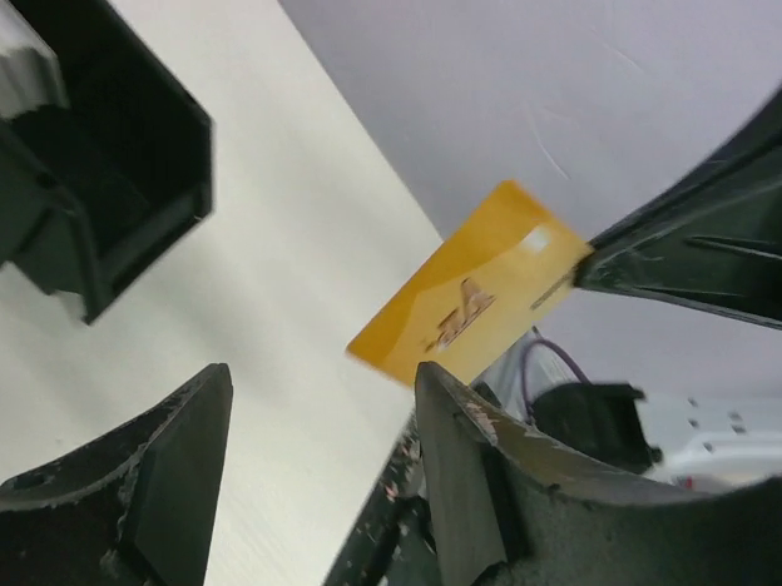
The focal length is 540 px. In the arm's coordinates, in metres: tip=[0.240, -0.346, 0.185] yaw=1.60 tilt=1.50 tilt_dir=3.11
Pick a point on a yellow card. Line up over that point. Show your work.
Yellow card: pixel (473, 301)
Going straight down, the gripper lands at: (80, 495)
Error right in the picture ≈ 0.054 m
Error up in the picture ≈ 0.037 m
Picture right, in the arm's axes = (cos(yaw), sin(yaw)) = (cos(1.60), sin(1.60)) = (-0.029, 1.000)
Picture up, in the arm's axes = (-sin(yaw), cos(yaw)) = (-1.000, -0.029)
Move = error right × picture right + error up × picture up = 0.054 × (-0.029, 1.000) + 0.037 × (-1.000, -0.029) = (-0.039, 0.053) m
New position = tip + move = (0.240, -0.346) + (-0.039, 0.053) = (0.201, -0.293) m
Distance to move = √((-0.039)² + 0.053²) = 0.066 m
Lined up before the move (within 0.02 m)? 0.066 ≥ 0.02, so no
